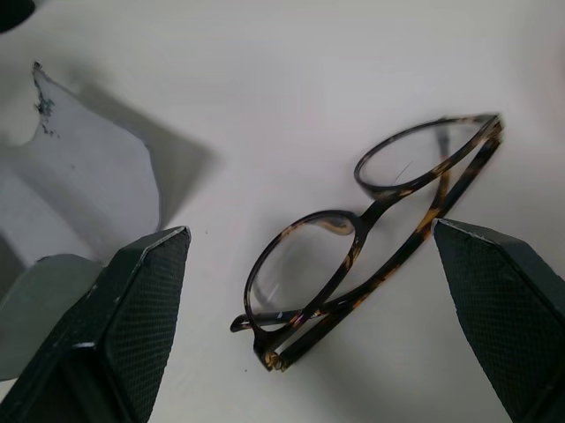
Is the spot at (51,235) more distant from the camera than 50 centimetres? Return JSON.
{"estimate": false}
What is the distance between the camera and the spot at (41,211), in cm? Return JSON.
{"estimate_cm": 20.4}
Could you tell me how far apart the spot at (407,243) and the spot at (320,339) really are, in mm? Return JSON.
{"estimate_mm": 50}
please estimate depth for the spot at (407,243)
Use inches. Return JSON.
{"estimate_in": 5.3}
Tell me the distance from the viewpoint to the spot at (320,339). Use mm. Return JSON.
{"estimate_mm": 127}
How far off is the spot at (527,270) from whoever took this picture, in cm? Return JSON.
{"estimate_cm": 6.6}
